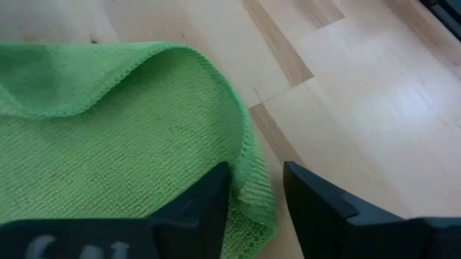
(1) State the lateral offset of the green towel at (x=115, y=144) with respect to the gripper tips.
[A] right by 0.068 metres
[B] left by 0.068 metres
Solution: [B]
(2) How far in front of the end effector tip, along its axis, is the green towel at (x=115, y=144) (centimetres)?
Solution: 0.9 centimetres
